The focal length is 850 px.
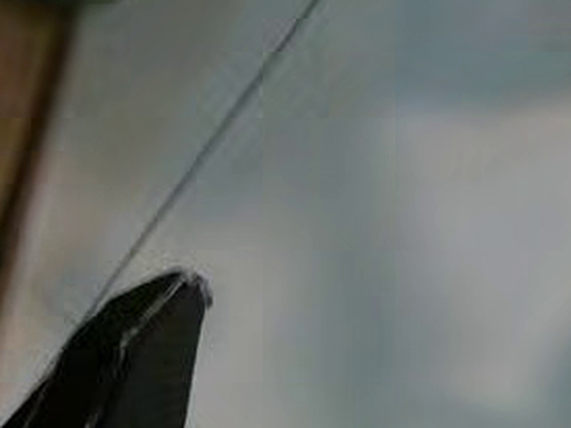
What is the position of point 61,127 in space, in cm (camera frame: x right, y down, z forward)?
(-21.6, -8.5, 85.8)

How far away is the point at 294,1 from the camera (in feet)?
2.551

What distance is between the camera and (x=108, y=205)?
2.739 feet

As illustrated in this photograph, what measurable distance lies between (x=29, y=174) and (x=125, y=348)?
793 mm

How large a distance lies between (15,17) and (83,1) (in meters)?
0.074

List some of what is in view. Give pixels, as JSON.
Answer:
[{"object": "glossy white floor", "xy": [416, 135]}]

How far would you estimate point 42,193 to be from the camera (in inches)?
33.91

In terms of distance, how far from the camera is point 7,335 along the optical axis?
86.0cm

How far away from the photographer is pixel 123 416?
0.083m

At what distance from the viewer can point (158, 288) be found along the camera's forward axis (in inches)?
4.18

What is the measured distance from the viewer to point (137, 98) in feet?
2.722

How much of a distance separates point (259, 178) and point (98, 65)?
0.655ft

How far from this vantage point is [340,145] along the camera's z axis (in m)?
0.763

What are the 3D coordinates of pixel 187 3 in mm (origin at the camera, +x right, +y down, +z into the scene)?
(-91, -199, 816)
